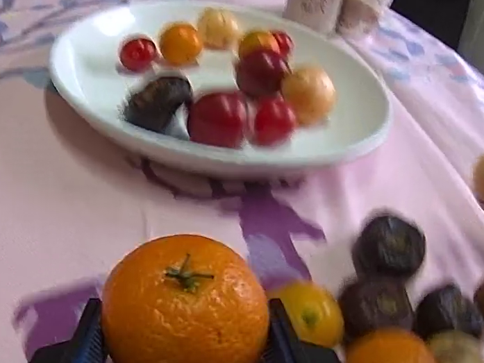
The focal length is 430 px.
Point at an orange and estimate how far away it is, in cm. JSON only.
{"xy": [183, 307], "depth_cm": 9.8}
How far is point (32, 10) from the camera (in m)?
0.423
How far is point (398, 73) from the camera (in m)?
0.406
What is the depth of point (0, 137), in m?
0.260
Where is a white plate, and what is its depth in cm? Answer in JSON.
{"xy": [87, 72], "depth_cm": 30.6}
